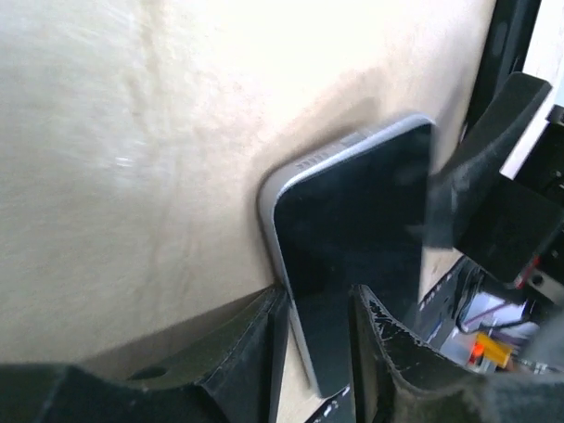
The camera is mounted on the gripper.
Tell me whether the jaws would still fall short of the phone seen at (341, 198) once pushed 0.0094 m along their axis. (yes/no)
Yes.
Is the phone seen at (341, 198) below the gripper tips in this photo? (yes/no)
No.
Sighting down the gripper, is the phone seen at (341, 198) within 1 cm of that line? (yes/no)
No.
